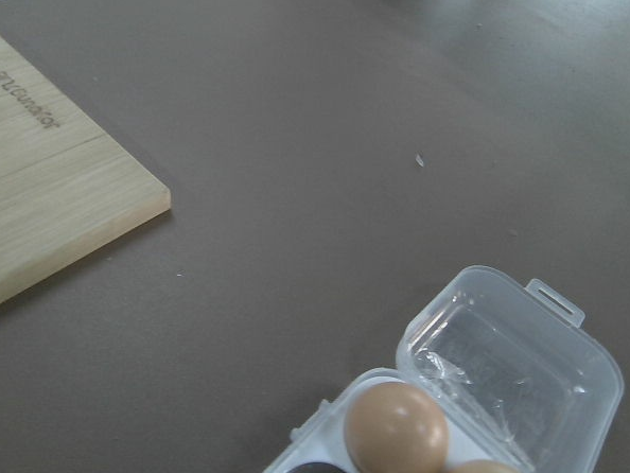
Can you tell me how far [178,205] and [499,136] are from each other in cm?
29.1

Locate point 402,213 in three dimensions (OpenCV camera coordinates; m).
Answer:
(0.063, -0.016, 0.356)

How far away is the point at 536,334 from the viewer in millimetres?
296

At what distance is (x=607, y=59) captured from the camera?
59.8cm

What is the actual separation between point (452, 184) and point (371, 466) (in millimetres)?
248

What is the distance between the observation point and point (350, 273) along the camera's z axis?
0.312 m

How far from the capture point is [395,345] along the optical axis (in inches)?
11.20

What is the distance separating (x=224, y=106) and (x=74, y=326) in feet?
0.693

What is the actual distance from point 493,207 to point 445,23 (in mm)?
295

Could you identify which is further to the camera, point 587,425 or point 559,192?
point 559,192

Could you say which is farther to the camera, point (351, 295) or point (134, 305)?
point (351, 295)

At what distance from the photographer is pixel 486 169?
16.09 inches

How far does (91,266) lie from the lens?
0.277 m

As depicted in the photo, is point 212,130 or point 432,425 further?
point 212,130

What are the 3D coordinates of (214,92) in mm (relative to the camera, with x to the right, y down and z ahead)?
(-81, -117, 401)

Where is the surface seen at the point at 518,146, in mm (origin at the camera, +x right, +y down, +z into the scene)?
(181, -80, 440)

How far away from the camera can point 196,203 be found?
1.058 feet

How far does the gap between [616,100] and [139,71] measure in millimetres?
490

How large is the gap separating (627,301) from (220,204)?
289mm

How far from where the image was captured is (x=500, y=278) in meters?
0.297

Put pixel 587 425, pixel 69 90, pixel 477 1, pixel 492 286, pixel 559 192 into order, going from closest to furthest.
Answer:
pixel 587 425, pixel 492 286, pixel 69 90, pixel 559 192, pixel 477 1

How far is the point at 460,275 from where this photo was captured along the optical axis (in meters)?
0.295

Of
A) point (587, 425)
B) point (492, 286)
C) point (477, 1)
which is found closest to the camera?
point (587, 425)
